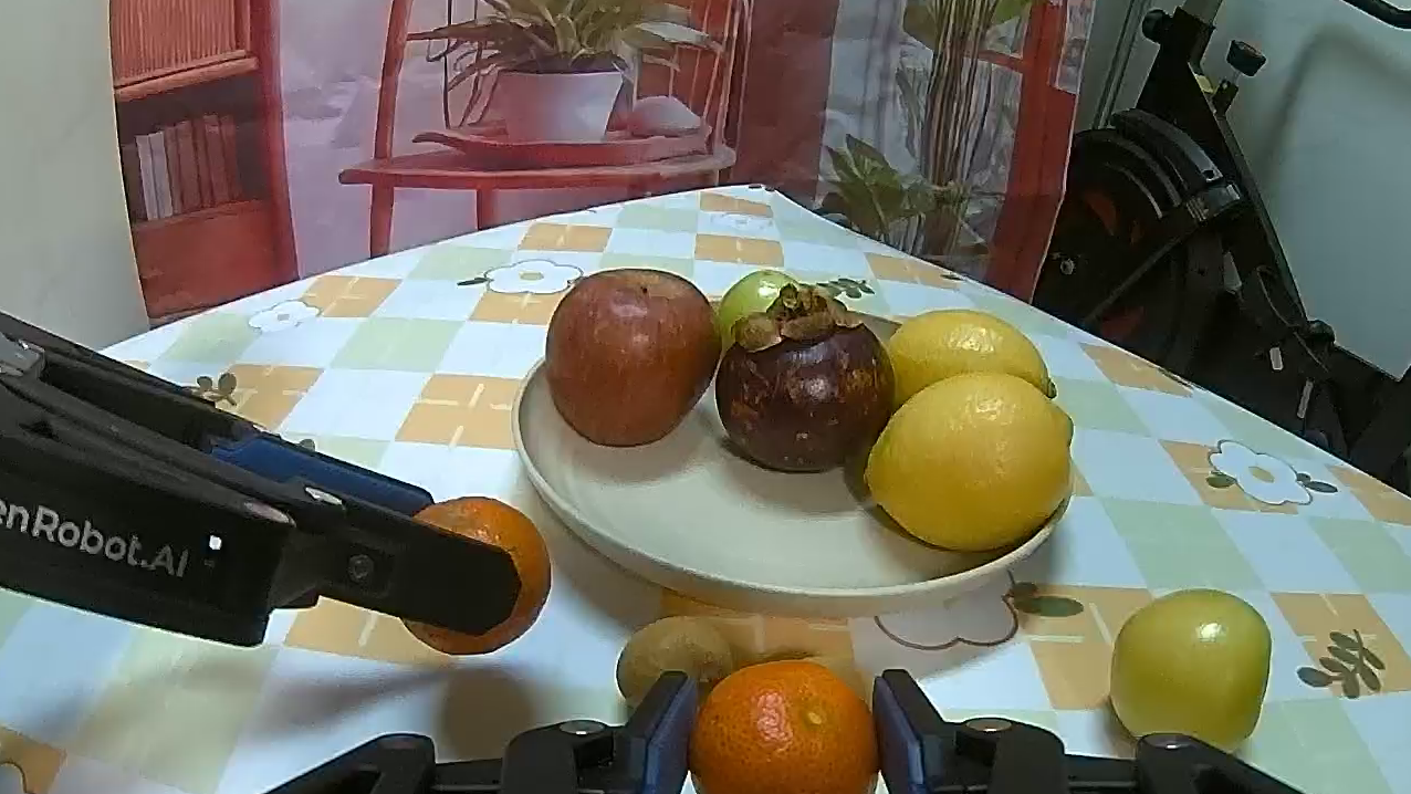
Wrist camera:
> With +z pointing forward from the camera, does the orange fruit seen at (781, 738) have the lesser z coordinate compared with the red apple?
Yes
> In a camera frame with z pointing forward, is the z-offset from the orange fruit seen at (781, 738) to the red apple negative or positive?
Positive
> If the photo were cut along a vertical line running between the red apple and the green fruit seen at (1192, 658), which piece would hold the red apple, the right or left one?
Left
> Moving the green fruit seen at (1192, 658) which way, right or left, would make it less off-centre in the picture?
Left
